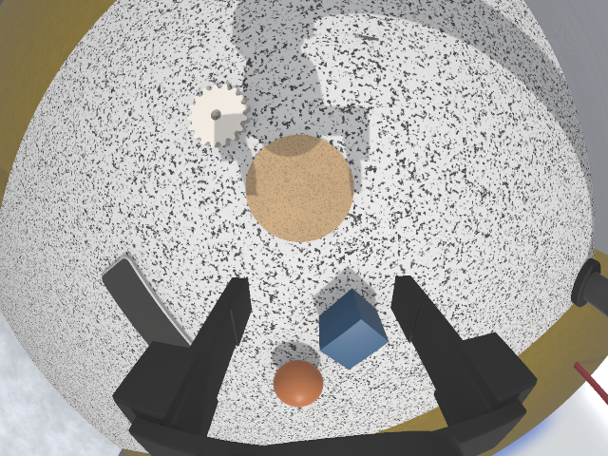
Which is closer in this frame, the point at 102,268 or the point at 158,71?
the point at 158,71

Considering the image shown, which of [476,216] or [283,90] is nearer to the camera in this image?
[283,90]

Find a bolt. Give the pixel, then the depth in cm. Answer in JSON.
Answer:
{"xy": [367, 37], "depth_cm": 16.8}

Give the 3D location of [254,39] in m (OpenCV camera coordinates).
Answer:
(-0.045, -0.171, 0.175)

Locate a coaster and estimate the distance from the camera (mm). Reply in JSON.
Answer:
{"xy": [299, 188], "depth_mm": 207}

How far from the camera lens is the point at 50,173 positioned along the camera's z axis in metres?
0.212

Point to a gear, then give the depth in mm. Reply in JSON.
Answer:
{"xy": [210, 112], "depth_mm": 183}

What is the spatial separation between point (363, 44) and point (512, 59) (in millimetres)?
186

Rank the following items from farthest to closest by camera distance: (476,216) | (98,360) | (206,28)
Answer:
1. (98,360)
2. (476,216)
3. (206,28)

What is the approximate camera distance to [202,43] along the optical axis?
0.574ft

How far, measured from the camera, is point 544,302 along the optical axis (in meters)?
0.238

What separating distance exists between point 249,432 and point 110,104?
0.531 meters

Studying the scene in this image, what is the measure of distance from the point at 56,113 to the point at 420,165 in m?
0.461

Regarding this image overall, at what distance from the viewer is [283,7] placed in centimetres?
16.4

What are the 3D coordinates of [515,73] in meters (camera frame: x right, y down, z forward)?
(0.238, -0.174, 0.164)

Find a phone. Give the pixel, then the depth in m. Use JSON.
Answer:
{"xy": [142, 304], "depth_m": 0.244}

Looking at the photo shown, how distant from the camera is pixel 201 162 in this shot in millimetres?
207

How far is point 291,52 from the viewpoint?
178mm

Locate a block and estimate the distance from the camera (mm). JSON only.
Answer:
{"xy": [351, 330], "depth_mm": 187}

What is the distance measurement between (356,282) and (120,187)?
27.2cm

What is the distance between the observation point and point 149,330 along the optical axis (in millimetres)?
255

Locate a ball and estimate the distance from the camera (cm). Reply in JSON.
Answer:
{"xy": [298, 383], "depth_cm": 21.6}

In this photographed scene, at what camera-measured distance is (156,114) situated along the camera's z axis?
0.638 feet
